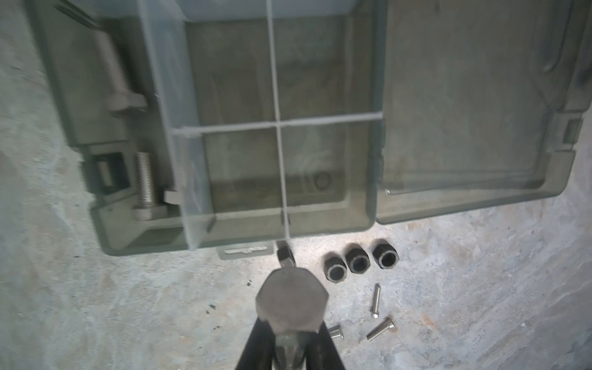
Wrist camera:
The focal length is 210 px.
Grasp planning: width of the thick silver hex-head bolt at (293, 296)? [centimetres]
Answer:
about 2.7 centimeters
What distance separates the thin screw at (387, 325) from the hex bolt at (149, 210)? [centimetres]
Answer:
about 26.9 centimeters
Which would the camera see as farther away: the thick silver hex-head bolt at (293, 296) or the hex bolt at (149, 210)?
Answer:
the hex bolt
